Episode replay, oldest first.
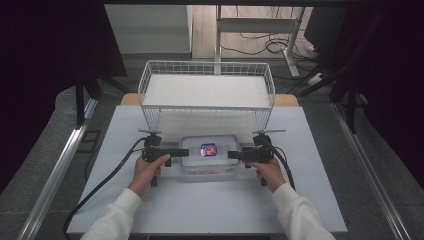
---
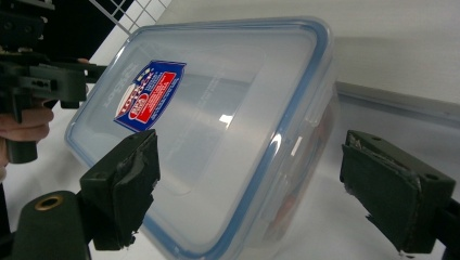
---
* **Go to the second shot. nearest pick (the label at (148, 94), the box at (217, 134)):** the box
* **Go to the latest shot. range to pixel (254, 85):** 10.9 cm
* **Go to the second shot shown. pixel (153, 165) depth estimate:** 8.6 cm
